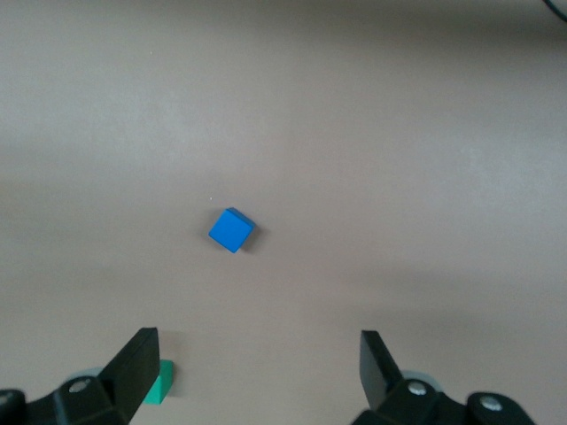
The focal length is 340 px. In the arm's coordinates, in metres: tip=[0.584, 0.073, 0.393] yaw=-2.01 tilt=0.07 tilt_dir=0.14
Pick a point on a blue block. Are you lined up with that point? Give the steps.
Blue block: pixel (233, 226)
Spot straight below the gripper: (286, 236)
Offset right in the picture ~ -0.078 m
Offset up in the picture ~ 0.022 m
Picture right, in the arm's axes = (cos(yaw), sin(yaw)) = (cos(-2.01), sin(-2.01)) = (-0.425, -0.905)
Picture up, in the arm's axes = (-sin(yaw), cos(yaw)) = (0.905, -0.425)
Move = offset right * picture right + offset up * picture up = -0.078 * (-0.425, -0.905) + 0.022 * (0.905, -0.425) = (0.053, 0.061) m
New position = tip + move = (0.584, 0.073) + (0.053, 0.061) = (0.637, 0.134) m
Length of the move = sqrt(0.053**2 + 0.061**2) = 0.081 m
Lined up (within 0.02 m)? 0.081 >= 0.02, so no
